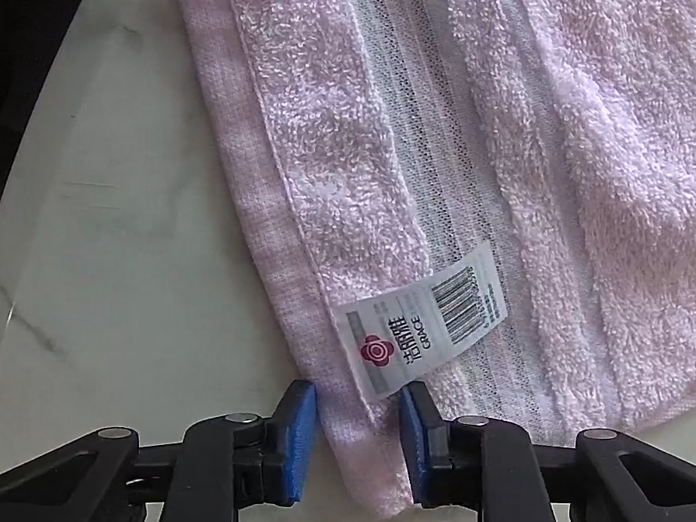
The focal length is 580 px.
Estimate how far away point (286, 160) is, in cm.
15.5
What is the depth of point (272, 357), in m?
0.166
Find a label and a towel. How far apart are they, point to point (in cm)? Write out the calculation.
Label: at (400, 334), depth ≈ 15.6 cm
Towel: at (638, 14), depth ≈ 15.8 cm
Difference in the image plane ≈ 12.4 cm
Depth difference = 15.8 - 15.6 = 0.2 cm
Straight-line distance = √(difference in the image plane² + depth difference²) = √(12.4² + 0.2²) = 12.4 cm
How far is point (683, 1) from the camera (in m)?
0.157
